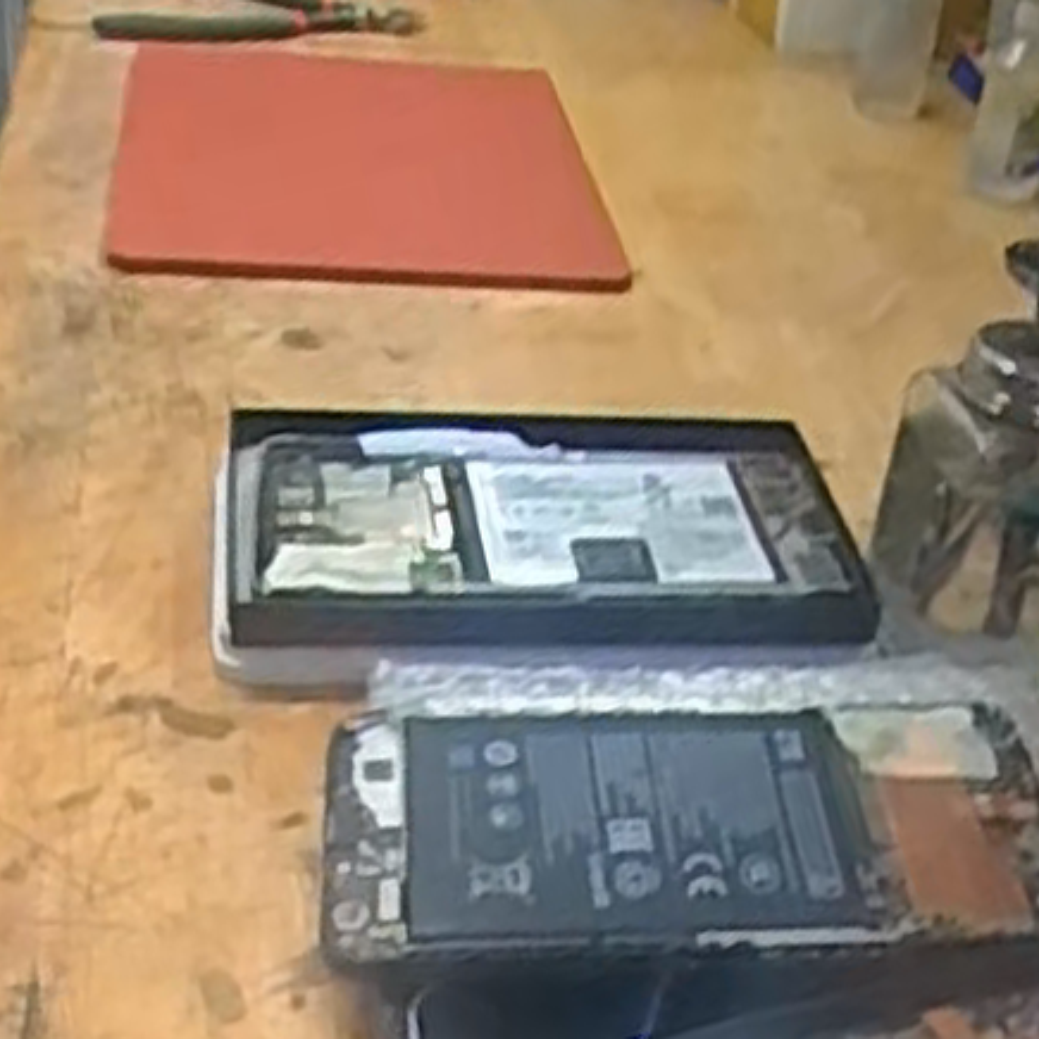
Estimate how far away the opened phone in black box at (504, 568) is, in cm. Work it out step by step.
Edges: (214, 548), (857, 548)
Physical span ~ 18.3 cm
Span in the image = 857 - 214 = 643 px
Focal length ~ 1790 px
Depth = focal length * physical span / span in the image = 1790 * 18.3 / 643 = 50.9 cm
